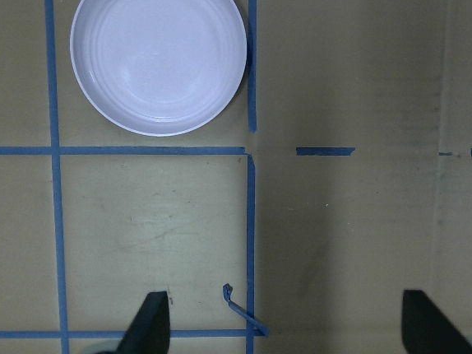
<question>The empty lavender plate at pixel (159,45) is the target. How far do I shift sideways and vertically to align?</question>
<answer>I'd say 13.1 centimeters left and 16.0 centimeters up.</answer>
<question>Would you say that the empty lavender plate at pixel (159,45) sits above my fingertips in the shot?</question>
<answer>Yes.</answer>
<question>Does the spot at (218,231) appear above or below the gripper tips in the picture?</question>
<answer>The spot at (218,231) appears above the gripper tips in the picture.</answer>
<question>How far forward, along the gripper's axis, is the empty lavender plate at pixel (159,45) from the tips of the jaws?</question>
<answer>Approx. 31.3 centimeters.</answer>
